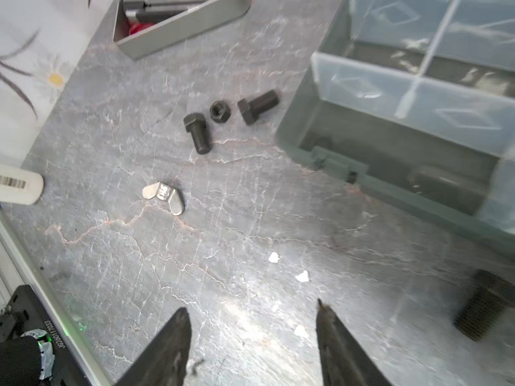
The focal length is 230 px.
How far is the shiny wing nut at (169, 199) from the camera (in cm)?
26.7
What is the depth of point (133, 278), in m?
0.261
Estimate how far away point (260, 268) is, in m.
0.211
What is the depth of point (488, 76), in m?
0.175
